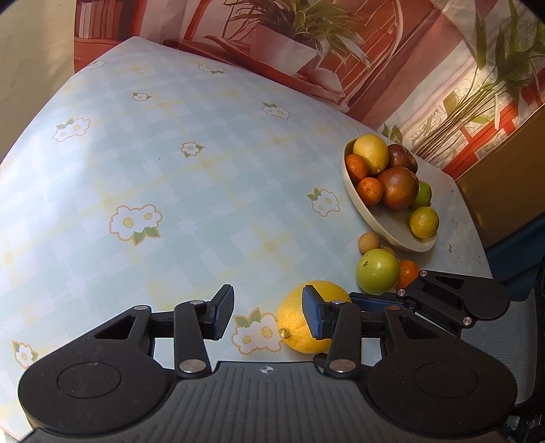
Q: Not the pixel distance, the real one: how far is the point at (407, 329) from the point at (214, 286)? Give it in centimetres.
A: 14.3 centimeters.
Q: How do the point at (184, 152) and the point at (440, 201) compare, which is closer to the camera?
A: The point at (184, 152).
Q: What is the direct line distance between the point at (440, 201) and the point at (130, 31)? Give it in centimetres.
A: 74.5 centimeters.
